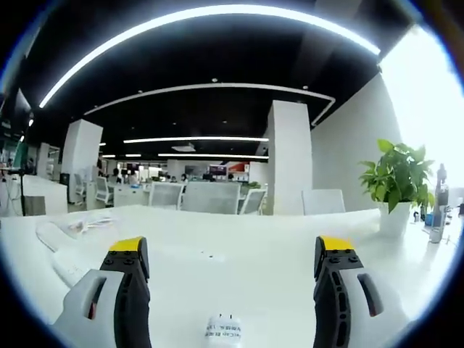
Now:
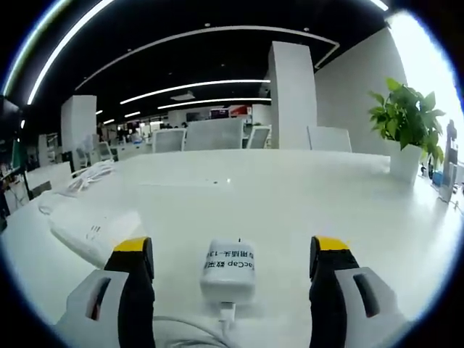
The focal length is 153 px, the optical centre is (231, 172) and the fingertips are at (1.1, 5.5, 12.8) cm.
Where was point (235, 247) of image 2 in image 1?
[228, 323]
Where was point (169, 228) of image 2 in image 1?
[168, 295]
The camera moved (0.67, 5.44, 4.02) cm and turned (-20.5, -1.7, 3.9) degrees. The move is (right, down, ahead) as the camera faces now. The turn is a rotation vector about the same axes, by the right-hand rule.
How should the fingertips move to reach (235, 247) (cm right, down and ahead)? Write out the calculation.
Same point in image 1: (228, 323)
Lens distortion: too large to triangulate
Depth ≈ 10.7 cm
Right of the camera ≈ 0.3 cm
Down from the camera ≈ 5.8 cm
Offset = (right, down, depth) − fingertips = (0.3, 5.8, 10.7) − (1.1, 5.5, 12.8) = (-0.8, 0.3, -2.1) cm
Between the fingers? yes
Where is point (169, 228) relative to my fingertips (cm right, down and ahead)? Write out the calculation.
Same point in image 1: (168, 295)
Lens distortion: too large to triangulate
Depth ≈ 20.3 cm
Right of the camera ≈ -9.1 cm
Down from the camera ≈ 8.3 cm
Offset = (right, down, depth) − fingertips = (-9.1, 8.3, 20.3) − (1.1, 5.5, 12.8) = (-10.2, 2.8, 7.5) cm
Between the fingers? no
